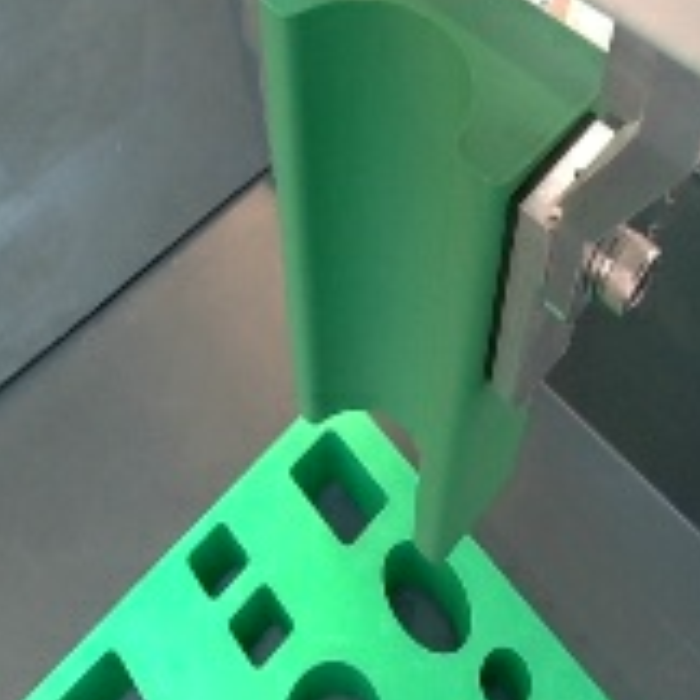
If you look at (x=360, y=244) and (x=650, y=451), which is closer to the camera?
(x=360, y=244)

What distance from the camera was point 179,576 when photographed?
0.38 meters

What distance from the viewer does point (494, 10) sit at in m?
0.13

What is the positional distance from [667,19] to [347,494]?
1.282 ft

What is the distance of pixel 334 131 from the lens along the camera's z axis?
0.486 ft

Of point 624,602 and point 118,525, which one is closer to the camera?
point 624,602

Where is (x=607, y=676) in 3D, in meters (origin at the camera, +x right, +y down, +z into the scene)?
(0.154, 0.147, 0.392)

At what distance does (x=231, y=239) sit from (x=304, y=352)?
1.275 feet

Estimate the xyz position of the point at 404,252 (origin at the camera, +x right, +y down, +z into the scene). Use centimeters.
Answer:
(1.3, -1.7, 15.9)

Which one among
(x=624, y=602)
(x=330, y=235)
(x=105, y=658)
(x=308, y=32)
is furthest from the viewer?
(x=624, y=602)

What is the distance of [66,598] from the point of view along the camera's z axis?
0.43m

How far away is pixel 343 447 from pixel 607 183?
1.060ft

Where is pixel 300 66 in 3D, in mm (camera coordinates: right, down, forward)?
(-10, -43, 138)

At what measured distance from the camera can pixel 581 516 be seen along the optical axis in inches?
17.32

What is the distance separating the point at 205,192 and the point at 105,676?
0.31 metres

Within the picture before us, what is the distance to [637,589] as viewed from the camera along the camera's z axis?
41.5 cm

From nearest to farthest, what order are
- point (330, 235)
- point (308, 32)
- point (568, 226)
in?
point (568, 226)
point (308, 32)
point (330, 235)

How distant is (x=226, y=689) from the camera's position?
0.35m

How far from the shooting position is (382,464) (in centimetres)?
40.5

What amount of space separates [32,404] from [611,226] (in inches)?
18.67

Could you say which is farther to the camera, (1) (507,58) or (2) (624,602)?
(2) (624,602)

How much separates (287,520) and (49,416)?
20.8cm

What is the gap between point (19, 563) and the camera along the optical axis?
437mm
